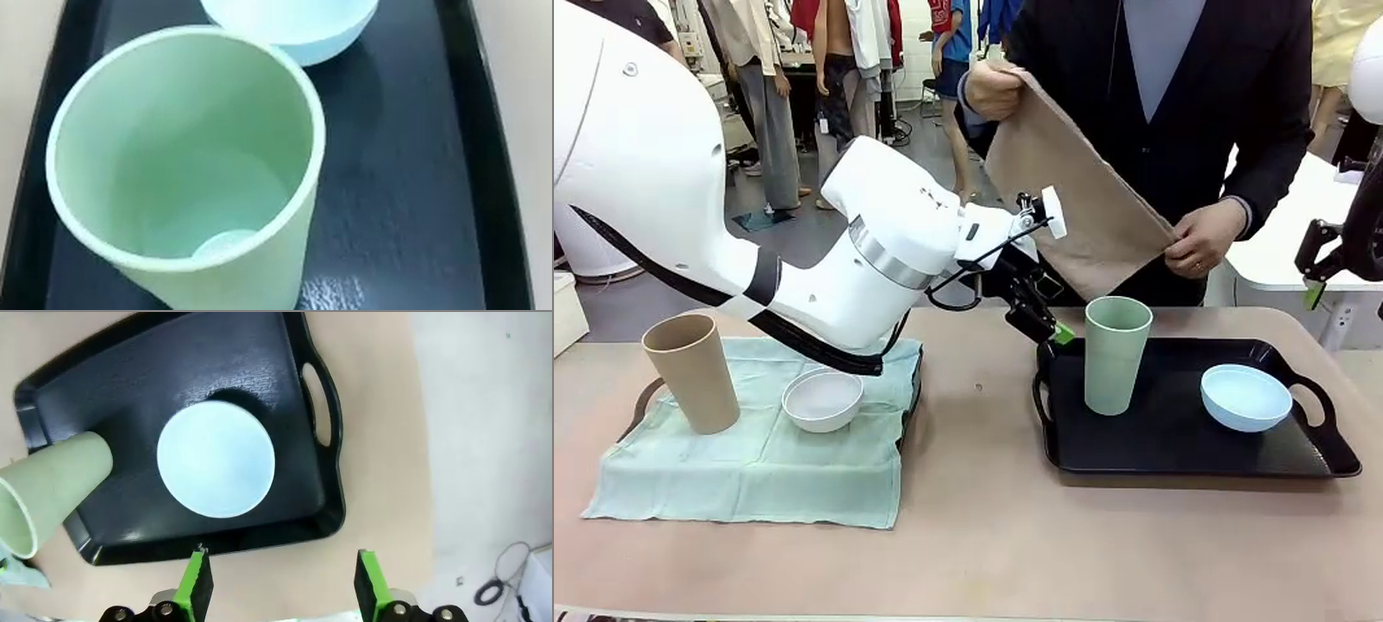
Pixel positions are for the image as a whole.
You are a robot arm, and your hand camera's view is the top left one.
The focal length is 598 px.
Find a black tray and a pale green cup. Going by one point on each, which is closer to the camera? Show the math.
Black tray: at (419, 170), depth ≈ 34.6 cm
Pale green cup: at (188, 177), depth ≈ 27.5 cm
Compare the depths: 27.5 < 34.6
Answer: pale green cup
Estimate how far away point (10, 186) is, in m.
0.380
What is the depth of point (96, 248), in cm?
16.8
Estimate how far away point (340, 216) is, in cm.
34.0
